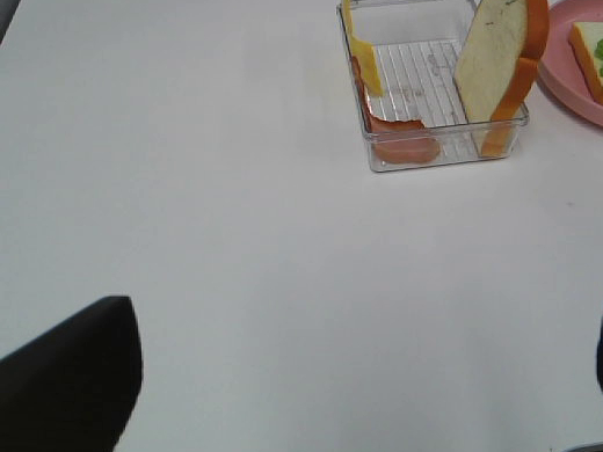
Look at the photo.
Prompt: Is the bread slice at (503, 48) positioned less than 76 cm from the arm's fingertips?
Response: Yes

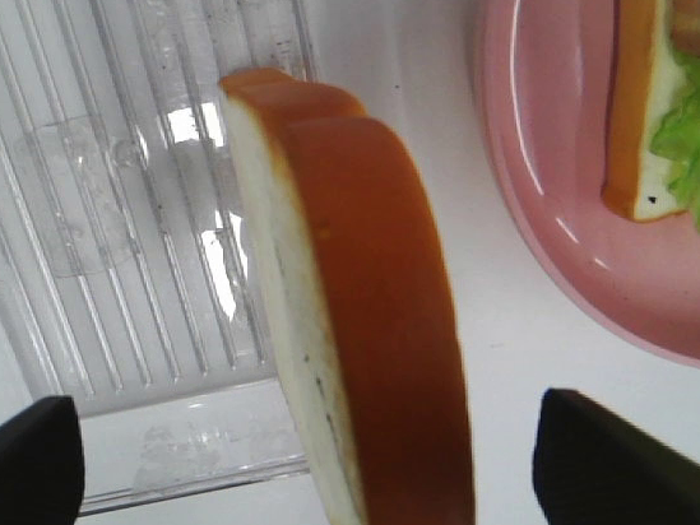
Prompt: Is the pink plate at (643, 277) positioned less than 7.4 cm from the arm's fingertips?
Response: No

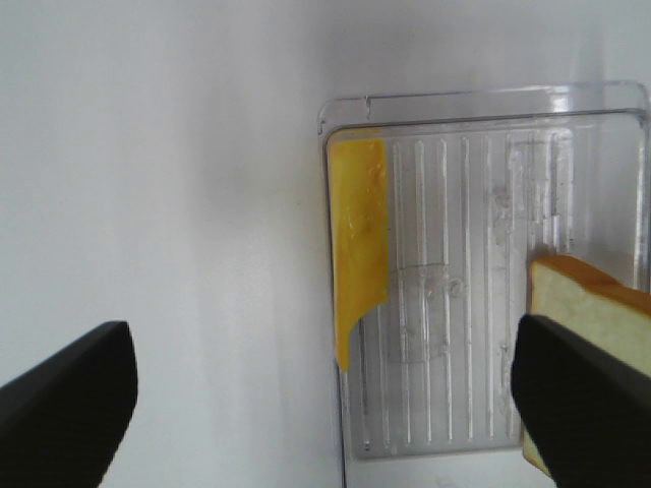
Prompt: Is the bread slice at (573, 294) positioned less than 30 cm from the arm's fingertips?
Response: Yes

